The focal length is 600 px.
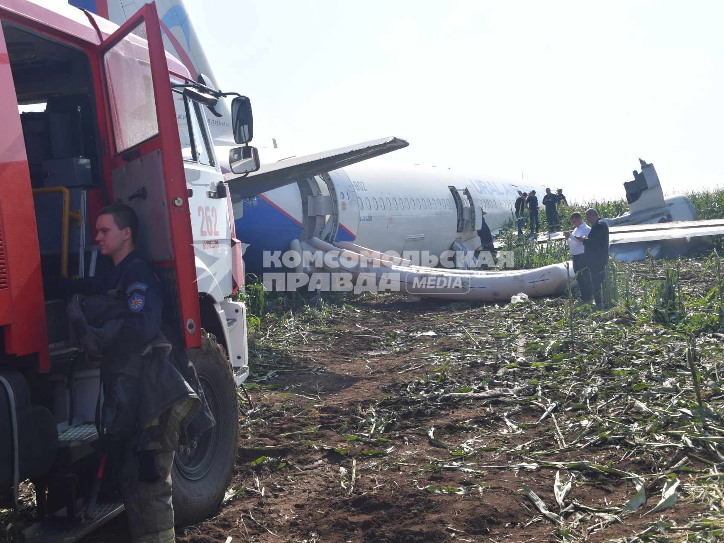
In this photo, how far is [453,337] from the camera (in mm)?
9262

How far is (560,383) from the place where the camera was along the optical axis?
247 inches

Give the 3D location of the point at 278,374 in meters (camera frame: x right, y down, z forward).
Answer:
(-1.09, 1.35, 7.86)

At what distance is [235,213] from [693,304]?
694 cm

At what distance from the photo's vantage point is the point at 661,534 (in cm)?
326

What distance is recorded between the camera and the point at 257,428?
572 cm

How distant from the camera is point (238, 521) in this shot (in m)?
3.92

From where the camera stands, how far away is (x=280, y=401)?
21.6 ft

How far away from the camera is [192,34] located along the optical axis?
12732mm

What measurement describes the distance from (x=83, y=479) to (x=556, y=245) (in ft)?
51.1

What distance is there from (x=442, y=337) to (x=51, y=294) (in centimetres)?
691

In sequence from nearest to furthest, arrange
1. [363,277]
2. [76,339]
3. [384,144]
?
1. [76,339]
2. [384,144]
3. [363,277]

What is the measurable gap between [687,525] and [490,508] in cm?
107

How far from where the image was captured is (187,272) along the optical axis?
11.4 ft

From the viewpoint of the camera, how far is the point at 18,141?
2.94 m

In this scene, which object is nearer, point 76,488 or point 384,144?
point 76,488

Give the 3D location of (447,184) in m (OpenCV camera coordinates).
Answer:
(2.69, -2.73, 19.10)

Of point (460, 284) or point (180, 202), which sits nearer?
point (180, 202)

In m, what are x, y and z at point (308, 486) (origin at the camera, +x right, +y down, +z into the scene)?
(-0.40, 1.59, 4.46)

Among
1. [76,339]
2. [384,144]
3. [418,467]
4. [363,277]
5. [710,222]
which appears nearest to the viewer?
[76,339]

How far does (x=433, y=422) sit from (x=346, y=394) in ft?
4.81

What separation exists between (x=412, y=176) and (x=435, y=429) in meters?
12.7

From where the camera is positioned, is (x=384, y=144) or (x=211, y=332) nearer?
(x=211, y=332)
